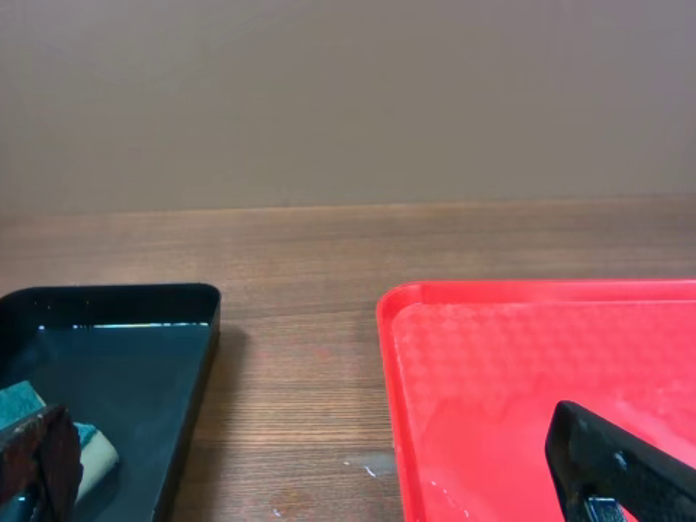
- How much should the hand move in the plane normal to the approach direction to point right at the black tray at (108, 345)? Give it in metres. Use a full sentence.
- To center the black tray at (108, 345) on the tool axis, the gripper moves 0.167 m left and 0.155 m down.
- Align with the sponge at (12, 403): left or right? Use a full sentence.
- The side of the gripper that the sponge at (12, 403) is on is the left.
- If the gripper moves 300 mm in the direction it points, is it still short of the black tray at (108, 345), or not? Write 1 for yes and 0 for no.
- 0
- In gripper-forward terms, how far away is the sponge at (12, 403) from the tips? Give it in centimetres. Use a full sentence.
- Only counting the approach direction, the sponge at (12, 403) is forward of the fingertip plane by 15.0 cm.
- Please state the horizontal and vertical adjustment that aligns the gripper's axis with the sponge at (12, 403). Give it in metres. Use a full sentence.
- To line the gripper up with the sponge at (12, 403) in its own frame, it should move 0.187 m left and 0.134 m down.
